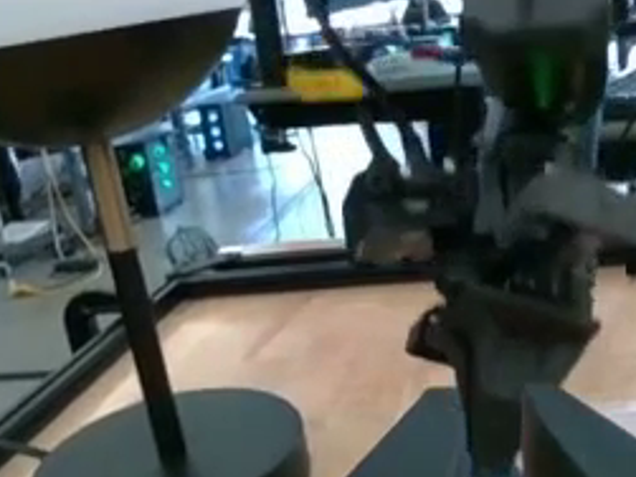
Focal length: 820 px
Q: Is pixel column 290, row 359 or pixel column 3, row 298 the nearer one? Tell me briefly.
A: Pixel column 290, row 359 is closer.
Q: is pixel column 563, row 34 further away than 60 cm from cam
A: No
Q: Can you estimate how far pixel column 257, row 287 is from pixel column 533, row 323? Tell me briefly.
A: Just about 50.6 cm.
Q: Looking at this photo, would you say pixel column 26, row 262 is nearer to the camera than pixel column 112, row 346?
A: No
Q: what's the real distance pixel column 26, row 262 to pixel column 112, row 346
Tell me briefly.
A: Close to 364.6 cm.
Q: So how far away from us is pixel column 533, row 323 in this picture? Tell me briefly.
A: Somewhere near 33.5 cm.
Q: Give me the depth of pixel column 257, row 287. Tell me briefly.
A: That's 81.9 cm.
